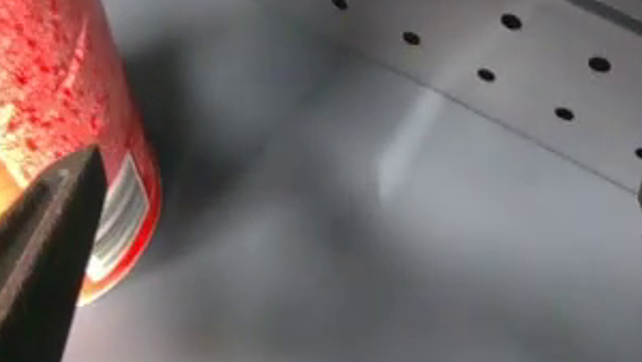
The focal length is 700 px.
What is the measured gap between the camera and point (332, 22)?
235 millimetres

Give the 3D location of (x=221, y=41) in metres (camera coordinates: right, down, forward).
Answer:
(-0.035, -0.048, 0.246)

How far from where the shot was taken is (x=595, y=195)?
22.9 centimetres

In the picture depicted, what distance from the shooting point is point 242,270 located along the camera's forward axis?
21.5 cm

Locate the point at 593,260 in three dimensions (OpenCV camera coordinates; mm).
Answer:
(87, 25, 222)

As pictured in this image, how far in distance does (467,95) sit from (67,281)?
0.510 ft

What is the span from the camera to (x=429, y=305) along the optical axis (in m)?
0.211

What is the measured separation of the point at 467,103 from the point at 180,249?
103 millimetres

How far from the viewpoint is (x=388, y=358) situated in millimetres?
204

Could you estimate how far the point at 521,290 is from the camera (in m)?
0.216

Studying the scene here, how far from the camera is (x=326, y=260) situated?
21.5 cm

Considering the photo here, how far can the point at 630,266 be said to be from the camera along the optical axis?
224 millimetres

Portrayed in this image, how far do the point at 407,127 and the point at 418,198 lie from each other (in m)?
0.024

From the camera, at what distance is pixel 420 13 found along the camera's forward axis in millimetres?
209

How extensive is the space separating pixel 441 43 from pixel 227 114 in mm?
74

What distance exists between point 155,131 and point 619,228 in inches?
6.15

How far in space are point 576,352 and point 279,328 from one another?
0.090 m

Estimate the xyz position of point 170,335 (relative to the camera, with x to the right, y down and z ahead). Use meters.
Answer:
(-0.045, 0.046, 0.207)
